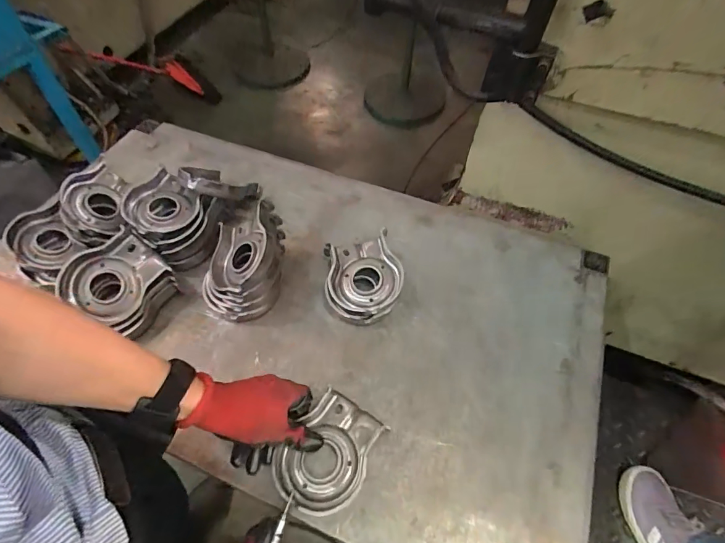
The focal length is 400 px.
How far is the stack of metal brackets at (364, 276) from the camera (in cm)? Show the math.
Opposite edges: (383, 227), (383, 316)
Actual size ≈ 13.1 cm
Size in the image = 316 − 227 = 89 px
Depth = focal length × actual size ÷ size in the image = 400 × 13.1 ÷ 89 = 58.9 cm
